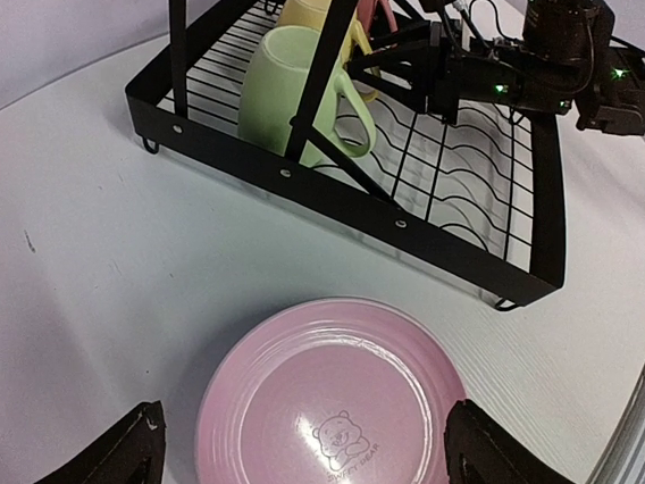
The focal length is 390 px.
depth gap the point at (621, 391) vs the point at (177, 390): 0.083 meters
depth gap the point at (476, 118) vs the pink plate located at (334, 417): 0.187 meters
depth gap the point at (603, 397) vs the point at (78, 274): 0.060 meters
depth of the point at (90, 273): 0.276 meters
